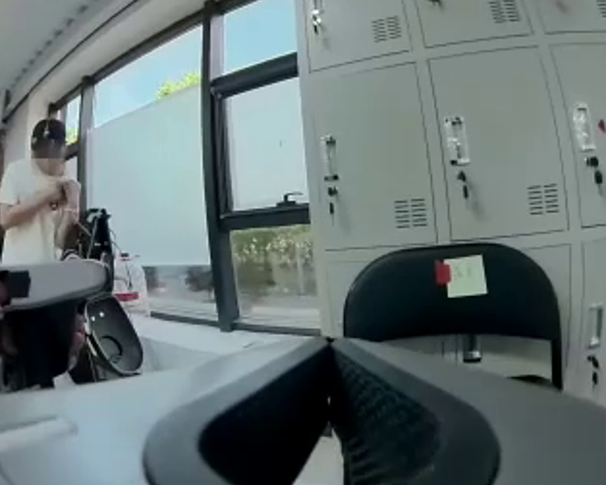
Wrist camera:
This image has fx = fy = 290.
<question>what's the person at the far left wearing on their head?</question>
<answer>a dark cap</answer>
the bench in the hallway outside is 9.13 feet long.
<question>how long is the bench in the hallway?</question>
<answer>9.13 feet</answer>
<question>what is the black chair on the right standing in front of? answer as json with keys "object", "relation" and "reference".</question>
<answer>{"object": "black chair", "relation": "in front of", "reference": "lockers"}</answer>
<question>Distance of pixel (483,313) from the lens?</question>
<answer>50.5cm</answer>
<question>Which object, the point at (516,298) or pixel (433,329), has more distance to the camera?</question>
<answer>pixel (433,329)</answer>
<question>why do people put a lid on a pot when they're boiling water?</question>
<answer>it keeps the heat in so the water boils faster.</answer>
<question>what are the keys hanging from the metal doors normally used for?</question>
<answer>they're used to lock and unlock the doors.</answer>
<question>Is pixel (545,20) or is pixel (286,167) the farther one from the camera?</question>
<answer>pixel (286,167)</answer>
